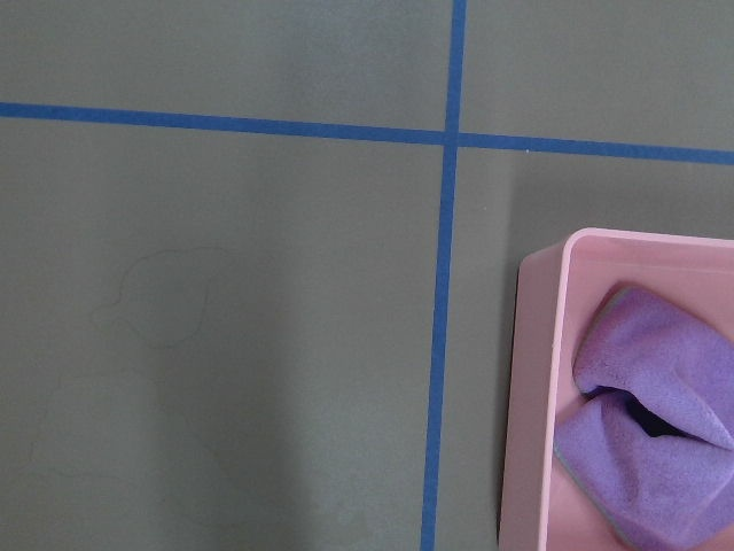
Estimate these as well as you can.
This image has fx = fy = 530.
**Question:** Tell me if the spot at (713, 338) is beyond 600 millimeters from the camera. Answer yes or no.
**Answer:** No.

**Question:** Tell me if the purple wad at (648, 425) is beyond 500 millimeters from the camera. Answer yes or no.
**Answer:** No.

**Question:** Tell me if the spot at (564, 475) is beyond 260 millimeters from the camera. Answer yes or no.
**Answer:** Yes.

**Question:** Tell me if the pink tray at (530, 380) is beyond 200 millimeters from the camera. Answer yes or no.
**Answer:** Yes.

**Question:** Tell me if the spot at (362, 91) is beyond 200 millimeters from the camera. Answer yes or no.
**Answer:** Yes.

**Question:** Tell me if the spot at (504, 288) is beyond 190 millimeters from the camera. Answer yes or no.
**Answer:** Yes.

